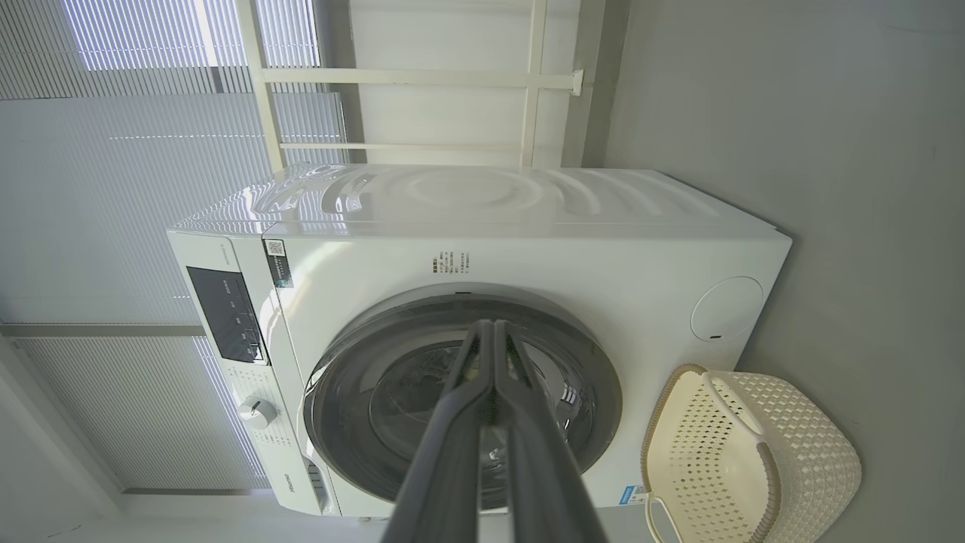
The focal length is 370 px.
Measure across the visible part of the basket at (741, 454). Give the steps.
Physical size ≈ 28.2 cm
Edge pixels: (641, 454), (856, 454)
Size in pixels = 856 - 641 = 215 px
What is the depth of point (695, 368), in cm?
48.0
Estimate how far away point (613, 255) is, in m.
0.443
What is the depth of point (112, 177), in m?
1.203
